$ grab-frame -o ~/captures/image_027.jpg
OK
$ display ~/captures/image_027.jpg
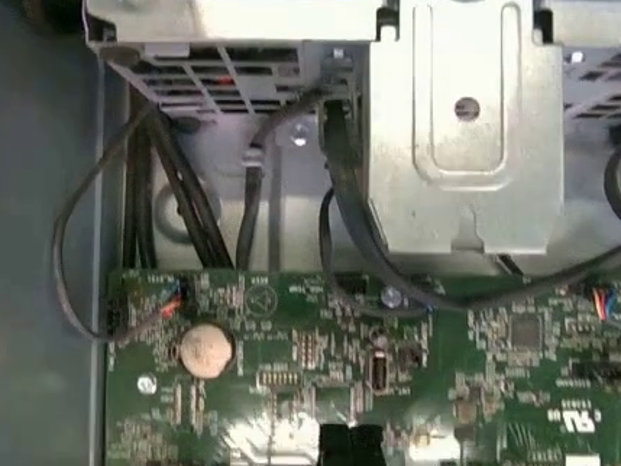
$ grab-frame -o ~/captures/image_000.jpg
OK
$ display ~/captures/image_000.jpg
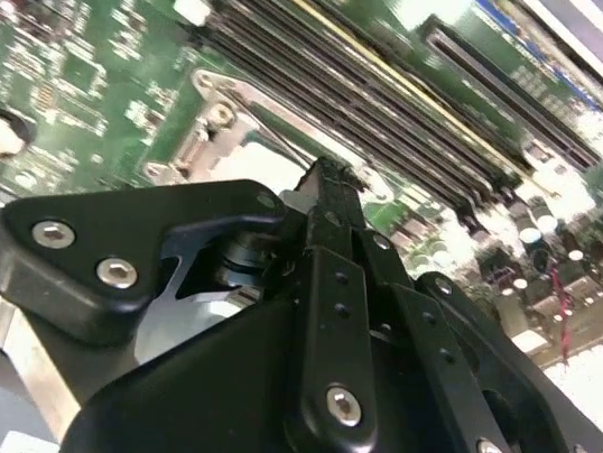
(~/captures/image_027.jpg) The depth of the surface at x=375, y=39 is 14 cm.
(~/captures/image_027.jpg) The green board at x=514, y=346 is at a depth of 22 cm.
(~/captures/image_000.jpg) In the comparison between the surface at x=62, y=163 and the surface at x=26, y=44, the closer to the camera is the surface at x=26, y=44.
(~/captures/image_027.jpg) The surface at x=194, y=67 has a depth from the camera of 17 cm.
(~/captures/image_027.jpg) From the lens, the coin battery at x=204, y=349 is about 22 cm away.
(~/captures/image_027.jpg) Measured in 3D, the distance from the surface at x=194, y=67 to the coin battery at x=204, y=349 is 10 cm.
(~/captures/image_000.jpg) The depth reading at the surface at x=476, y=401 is 8 cm.
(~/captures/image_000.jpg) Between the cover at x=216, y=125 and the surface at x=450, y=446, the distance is 15 cm.
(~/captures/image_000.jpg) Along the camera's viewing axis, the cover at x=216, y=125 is 19 cm out.
